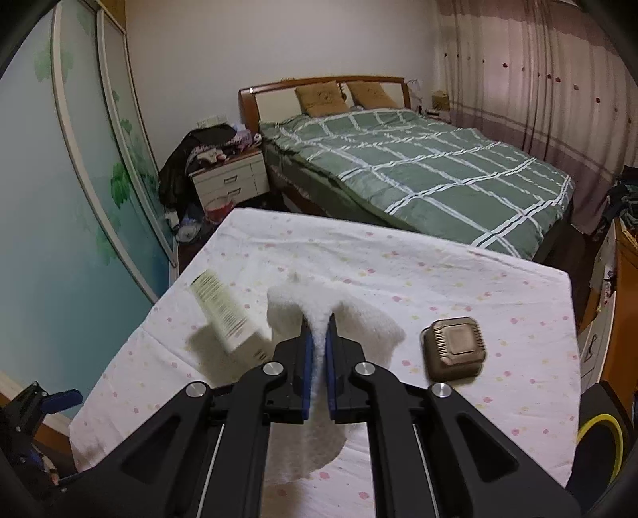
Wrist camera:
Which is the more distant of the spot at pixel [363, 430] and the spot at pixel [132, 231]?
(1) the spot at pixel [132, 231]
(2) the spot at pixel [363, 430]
1
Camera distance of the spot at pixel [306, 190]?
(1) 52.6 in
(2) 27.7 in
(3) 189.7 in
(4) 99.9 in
1
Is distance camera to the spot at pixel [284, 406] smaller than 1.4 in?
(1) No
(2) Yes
1
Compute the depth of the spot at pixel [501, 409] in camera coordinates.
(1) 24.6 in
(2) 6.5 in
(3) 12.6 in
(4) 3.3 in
2
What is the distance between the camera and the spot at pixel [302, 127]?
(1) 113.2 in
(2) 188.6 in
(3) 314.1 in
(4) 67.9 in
4
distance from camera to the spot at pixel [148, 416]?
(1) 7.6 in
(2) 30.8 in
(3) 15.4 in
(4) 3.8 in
1
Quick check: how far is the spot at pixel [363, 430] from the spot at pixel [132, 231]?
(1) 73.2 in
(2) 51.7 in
2
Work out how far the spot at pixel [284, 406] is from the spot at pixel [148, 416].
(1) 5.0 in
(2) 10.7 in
2
